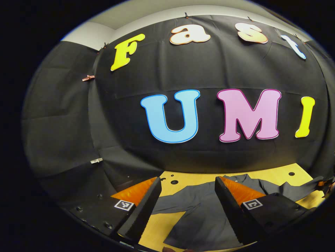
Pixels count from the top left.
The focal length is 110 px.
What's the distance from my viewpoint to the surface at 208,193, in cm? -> 49 centimeters
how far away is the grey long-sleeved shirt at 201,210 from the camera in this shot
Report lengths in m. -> 0.37 meters
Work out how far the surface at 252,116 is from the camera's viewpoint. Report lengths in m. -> 0.42 meters
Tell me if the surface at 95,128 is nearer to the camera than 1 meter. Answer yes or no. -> yes
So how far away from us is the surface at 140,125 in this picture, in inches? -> 27 inches
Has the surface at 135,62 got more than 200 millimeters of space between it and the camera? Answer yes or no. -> yes
